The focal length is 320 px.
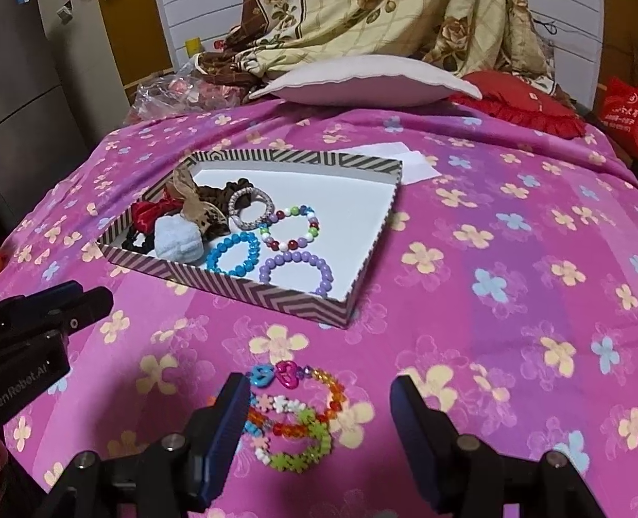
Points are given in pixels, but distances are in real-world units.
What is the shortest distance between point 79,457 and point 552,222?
0.463m

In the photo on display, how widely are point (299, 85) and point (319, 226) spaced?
1.140 feet

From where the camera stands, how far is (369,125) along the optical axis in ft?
1.762

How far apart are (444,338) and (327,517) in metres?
0.158

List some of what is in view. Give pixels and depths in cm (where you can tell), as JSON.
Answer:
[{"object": "white paper", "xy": [417, 172], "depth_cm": 40.8}, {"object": "striped shallow box", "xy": [249, 298], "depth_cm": 26.2}, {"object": "red bag", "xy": [635, 113]}, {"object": "blue bracelet", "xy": [232, 254]}, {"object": "purple bracelet", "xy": [298, 272]}]

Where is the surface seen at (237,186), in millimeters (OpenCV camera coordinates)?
(-102, -94, 385)

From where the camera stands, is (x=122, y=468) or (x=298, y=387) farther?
(x=298, y=387)

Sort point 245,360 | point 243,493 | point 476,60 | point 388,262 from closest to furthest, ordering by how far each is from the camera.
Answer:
1. point 243,493
2. point 245,360
3. point 388,262
4. point 476,60

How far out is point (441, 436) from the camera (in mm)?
74

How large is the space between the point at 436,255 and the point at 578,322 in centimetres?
15.9

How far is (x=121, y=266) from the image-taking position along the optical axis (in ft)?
1.119

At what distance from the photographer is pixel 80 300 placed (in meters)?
0.134

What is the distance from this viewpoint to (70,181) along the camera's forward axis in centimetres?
62.9

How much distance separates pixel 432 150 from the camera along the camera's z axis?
1.520 ft

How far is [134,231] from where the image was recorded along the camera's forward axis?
371mm

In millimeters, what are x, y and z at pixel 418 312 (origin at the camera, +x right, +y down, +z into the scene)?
(83, 43, 249)

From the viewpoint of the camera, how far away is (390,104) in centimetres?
56.9
